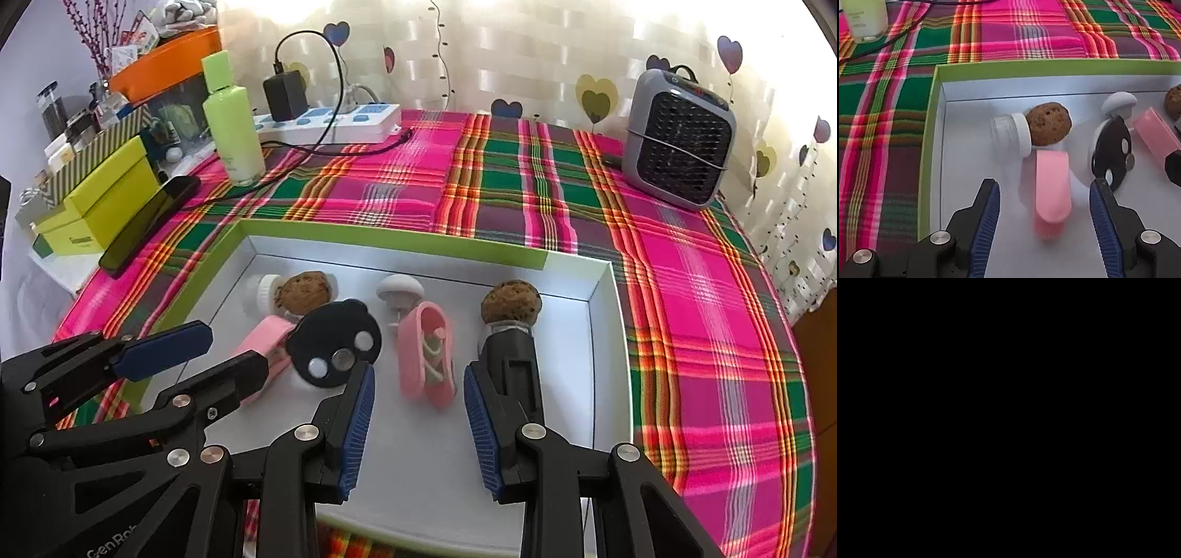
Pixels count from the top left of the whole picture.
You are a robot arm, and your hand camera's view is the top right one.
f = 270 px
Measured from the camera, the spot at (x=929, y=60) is 0.225 metres away.
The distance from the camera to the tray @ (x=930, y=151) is 0.144 metres.
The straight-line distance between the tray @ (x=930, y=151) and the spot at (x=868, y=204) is 0.059 metres.
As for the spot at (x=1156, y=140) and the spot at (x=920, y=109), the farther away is the spot at (x=920, y=109).
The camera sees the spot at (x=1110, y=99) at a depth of 0.173 metres.
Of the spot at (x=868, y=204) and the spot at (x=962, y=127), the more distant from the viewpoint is the spot at (x=962, y=127).
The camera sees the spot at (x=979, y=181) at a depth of 0.160 metres.
